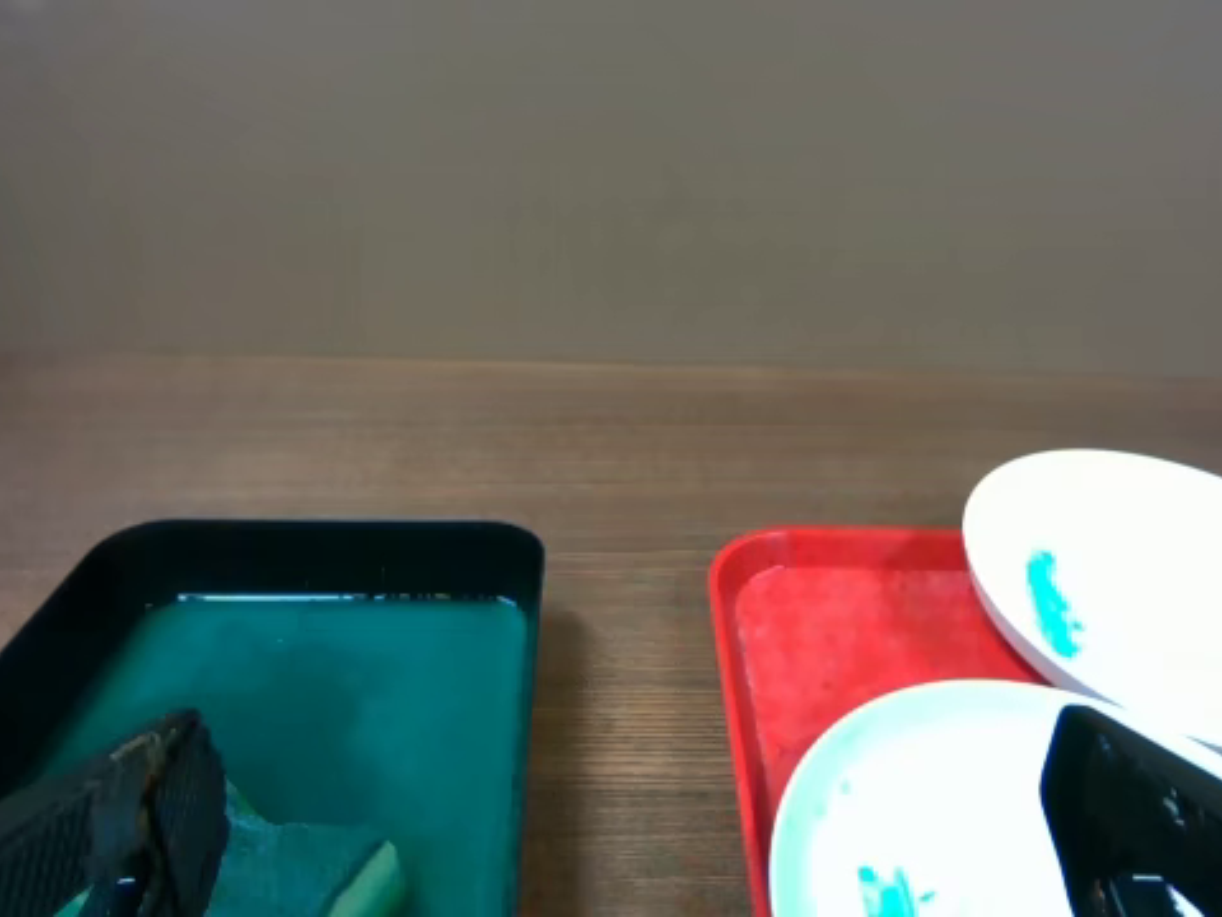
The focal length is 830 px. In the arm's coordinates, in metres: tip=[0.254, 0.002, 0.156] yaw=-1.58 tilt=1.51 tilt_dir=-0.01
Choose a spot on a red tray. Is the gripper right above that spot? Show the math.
Red tray: pixel (742, 612)
Spot straight below the gripper: below the picture
Error right in the picture ≈ 0.056 m
Error up in the picture ≈ 0.222 m
Picture right, in the arm's axes = (cos(yaw), sin(yaw)) = (cos(-1.58), sin(-1.58)) = (-0.009, -1.000)
Picture up, in the arm's axes = (-sin(yaw), cos(yaw)) = (1.000, -0.009)
Move = error right × picture right + error up × picture up = 0.056 × (-0.009, -1.000) + 0.222 × (1.000, -0.009) = (0.221, -0.058) m
Target = tip + move = (0.254, 0.002) + (0.221, -0.058) = (0.475, -0.056) m
Length of the move = √(0.221² + (-0.058)²) = 0.228 m
Lined up (within 0.02 m)? 0.228 ≥ 0.02, so no
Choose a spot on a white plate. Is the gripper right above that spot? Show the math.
White plate: pixel (1210, 604)
Spot straight below the gripper: below the picture
Error right in the picture ≈ 0.272 m
Error up in the picture ≈ 0.228 m
Picture right, in the arm's axes = (cos(yaw), sin(yaw)) = (cos(-1.58), sin(-1.58)) = (-0.009, -1.000)
Picture up, in the arm's axes = (-sin(yaw), cos(yaw)) = (1.000, -0.009)
Move = error right × picture right + error up × picture up = 0.272 × (-0.009, -1.000) + 0.228 × (1.000, -0.009) = (0.226, -0.274) m
Target = tip + move = (0.254, 0.002) + (0.226, -0.274) = (0.480, -0.272) m
Length of the move = √(0.226² + (-0.274)²) = 0.355 m
Lined up (within 0.02 m)? 0.355 ≥ 0.02, so no
